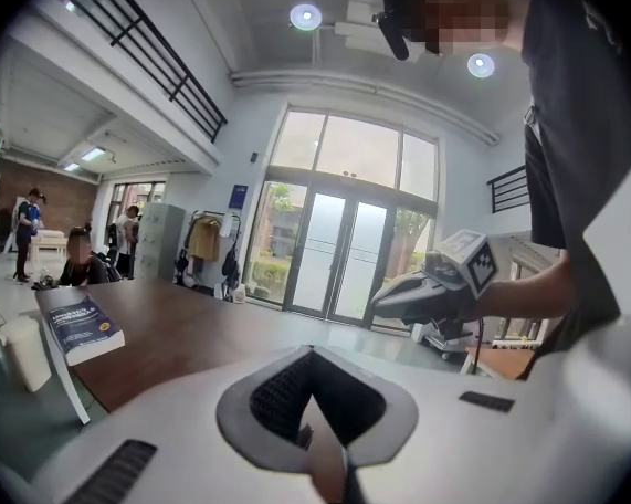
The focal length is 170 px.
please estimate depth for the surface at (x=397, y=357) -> Around 6.4 feet.
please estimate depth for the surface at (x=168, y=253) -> Around 8.8 feet.
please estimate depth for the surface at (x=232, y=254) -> Around 8.2 feet.
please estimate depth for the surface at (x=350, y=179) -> Around 10.2 feet.
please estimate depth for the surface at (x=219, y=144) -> Around 9.8 feet.
